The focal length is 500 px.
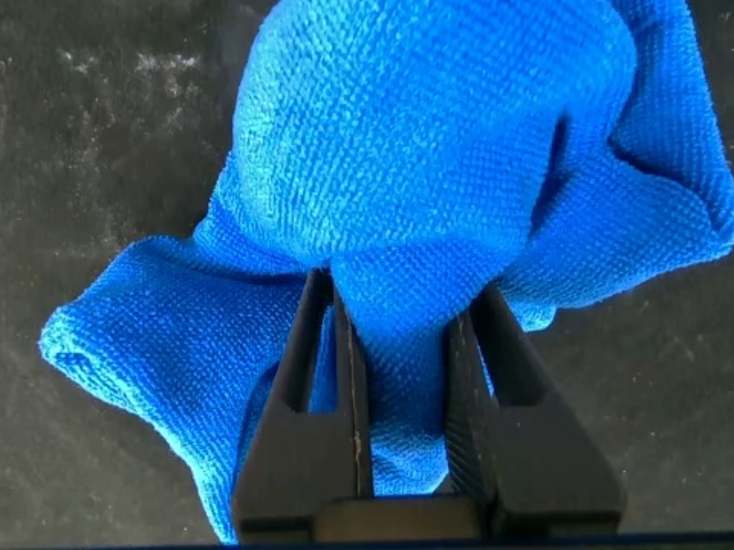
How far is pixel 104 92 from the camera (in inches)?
4.40

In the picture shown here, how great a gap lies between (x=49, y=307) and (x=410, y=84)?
12.8 centimetres

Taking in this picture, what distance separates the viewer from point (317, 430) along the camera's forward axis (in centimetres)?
8.1

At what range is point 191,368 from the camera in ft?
0.380

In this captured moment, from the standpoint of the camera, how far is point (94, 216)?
0.129 m

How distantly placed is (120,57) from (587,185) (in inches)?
4.17

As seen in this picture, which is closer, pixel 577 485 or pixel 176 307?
pixel 577 485

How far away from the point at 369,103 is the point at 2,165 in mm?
103

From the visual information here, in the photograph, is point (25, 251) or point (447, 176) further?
point (25, 251)

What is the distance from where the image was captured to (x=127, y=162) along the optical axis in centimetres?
12.0

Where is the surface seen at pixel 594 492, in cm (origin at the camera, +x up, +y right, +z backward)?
(-3.1, 3.2, -7.1)

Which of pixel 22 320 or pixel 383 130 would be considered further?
pixel 22 320

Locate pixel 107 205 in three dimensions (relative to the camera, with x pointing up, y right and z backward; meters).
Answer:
(0.018, -0.068, -0.127)

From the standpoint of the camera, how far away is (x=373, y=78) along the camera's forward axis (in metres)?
0.082

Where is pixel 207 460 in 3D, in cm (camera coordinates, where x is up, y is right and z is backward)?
(-4.6, -3.9, -12.0)

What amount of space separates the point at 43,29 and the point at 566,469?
0.443ft

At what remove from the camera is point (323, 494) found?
0.238ft

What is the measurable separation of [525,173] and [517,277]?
2.6 centimetres

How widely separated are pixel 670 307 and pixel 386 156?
92mm

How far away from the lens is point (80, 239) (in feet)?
0.435

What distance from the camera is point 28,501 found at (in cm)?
20.3

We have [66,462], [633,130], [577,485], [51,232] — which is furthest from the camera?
[66,462]

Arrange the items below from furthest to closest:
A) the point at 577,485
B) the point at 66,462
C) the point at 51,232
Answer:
the point at 66,462 → the point at 51,232 → the point at 577,485
